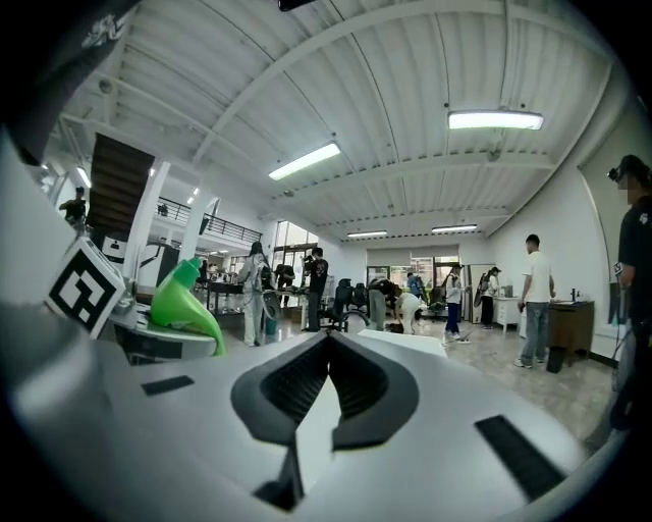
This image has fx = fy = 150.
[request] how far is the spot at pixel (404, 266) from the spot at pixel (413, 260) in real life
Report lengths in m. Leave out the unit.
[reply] 0.34
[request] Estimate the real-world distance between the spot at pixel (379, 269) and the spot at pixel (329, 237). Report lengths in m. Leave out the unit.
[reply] 2.07
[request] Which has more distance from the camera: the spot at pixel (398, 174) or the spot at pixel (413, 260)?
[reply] spot at pixel (413, 260)
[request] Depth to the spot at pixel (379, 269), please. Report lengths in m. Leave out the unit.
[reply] 5.15
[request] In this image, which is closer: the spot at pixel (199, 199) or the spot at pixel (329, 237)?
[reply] spot at pixel (199, 199)
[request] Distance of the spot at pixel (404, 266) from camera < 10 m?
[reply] yes
